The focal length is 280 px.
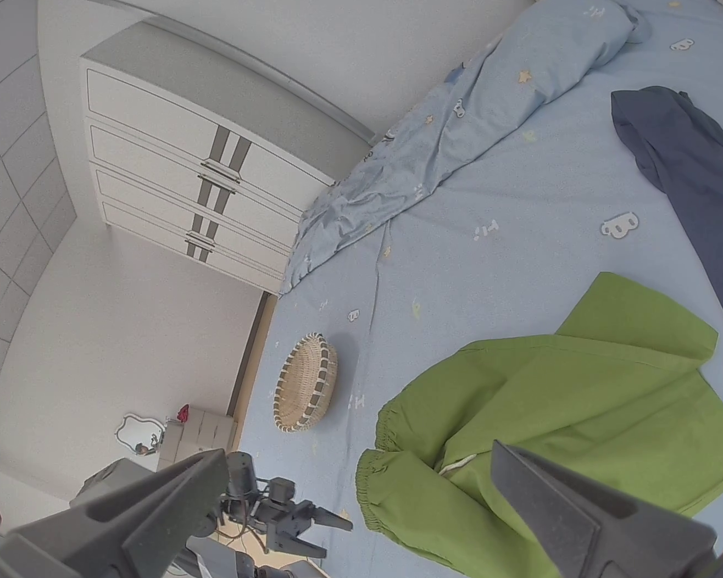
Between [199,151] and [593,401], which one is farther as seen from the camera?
[199,151]

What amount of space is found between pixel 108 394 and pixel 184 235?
86.84 inches

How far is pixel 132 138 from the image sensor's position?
1.218 metres

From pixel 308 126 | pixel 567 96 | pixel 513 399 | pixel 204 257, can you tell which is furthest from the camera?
pixel 204 257

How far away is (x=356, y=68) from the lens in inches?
52.58

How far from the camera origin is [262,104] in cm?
131.6

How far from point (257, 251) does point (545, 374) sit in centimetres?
208.0

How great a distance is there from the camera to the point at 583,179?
36.0cm

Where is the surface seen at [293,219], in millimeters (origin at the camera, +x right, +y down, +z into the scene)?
(-423, -434, 1729)

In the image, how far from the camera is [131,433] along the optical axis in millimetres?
2431

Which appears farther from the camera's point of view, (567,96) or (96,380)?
(96,380)

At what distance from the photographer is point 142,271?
9.527 feet

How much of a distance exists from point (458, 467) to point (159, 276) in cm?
375.8

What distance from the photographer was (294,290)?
1323 millimetres

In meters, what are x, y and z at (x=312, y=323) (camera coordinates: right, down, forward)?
(-0.169, 0.120, 0.972)

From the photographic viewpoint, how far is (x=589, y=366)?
242 mm

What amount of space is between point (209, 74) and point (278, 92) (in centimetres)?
39.6

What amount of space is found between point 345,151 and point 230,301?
8.578 feet

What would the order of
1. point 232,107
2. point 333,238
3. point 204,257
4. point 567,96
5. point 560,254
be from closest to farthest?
1. point 560,254
2. point 567,96
3. point 333,238
4. point 232,107
5. point 204,257

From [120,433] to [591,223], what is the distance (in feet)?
13.276

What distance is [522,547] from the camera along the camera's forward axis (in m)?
0.212

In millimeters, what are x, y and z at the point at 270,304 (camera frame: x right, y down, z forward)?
(-1237, 196, 3734)
